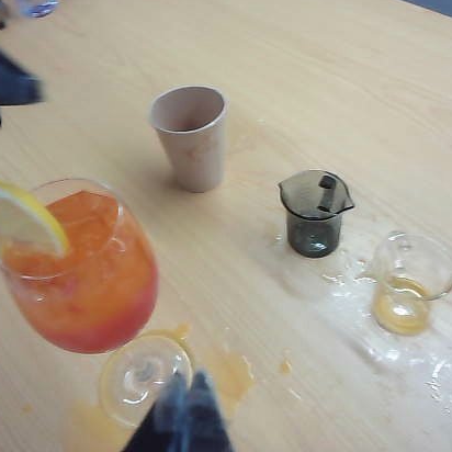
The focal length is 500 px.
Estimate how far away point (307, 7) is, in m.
0.77
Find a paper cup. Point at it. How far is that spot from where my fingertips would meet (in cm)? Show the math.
Where the fingertips would meet: pixel (190, 381), depth ≈ 9.6 cm
Paper cup: pixel (188, 116), depth ≈ 51.4 cm
Ahead = object depth - fingertip depth = 51.4 - 9.6 = 41.8 cm
Right of the fingertips ≈ -4.1 cm
Down from the fingertips ≈ -11.0 cm
Distance = √(ahead² + right² + down²) = √(41.8² + (-4.1)² + (-11.0)²) = 43.4 cm
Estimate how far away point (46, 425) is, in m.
0.38
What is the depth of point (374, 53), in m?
0.67
